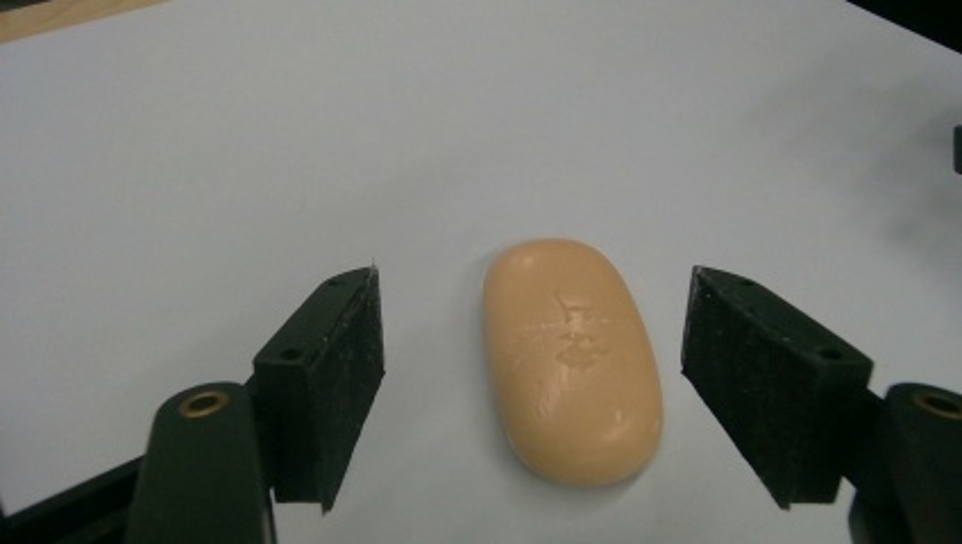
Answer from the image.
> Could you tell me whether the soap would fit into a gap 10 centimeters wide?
yep
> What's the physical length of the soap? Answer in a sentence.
The estimate for the length of the soap is 8.9 centimeters.
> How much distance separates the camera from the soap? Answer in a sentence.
The soap is at a depth of 16.1 centimeters.
